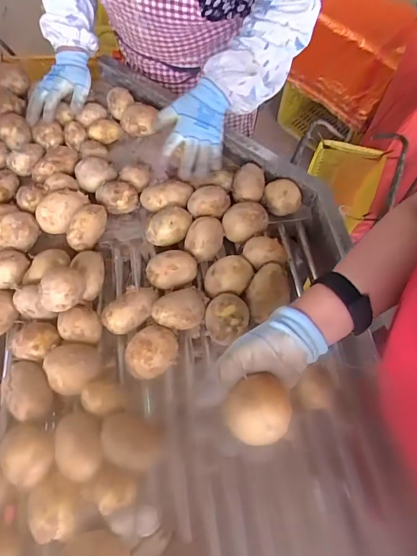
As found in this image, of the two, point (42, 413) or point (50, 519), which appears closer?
point (50, 519)

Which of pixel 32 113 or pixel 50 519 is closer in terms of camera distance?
pixel 50 519

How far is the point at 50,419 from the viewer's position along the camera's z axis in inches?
19.96

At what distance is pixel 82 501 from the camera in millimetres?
438

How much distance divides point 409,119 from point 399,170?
33.2 cm

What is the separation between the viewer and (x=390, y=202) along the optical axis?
777mm

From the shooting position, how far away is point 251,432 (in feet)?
1.135

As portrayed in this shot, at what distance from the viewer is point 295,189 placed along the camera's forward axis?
65.8 centimetres

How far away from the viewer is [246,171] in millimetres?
681

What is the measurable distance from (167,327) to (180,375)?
3.31 inches

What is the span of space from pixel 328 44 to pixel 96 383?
1.375 meters

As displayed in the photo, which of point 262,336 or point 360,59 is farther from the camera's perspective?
point 360,59

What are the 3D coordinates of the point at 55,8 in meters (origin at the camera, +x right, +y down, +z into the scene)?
(-0.277, -0.487, 0.727)

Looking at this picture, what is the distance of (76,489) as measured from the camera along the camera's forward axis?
44.1 cm

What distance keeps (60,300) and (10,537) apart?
10.51 inches

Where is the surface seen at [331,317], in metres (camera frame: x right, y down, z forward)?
(0.130, 0.042, 0.422)

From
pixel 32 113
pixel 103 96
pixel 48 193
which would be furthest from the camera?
pixel 103 96

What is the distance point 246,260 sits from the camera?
0.584m

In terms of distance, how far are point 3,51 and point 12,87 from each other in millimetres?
233

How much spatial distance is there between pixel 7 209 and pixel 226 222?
13.92 inches

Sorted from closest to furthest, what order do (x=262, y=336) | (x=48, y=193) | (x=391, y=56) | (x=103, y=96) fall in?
(x=262, y=336), (x=48, y=193), (x=103, y=96), (x=391, y=56)

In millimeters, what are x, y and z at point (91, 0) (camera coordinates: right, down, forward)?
(-224, -532, 768)

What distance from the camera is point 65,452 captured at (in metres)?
0.458
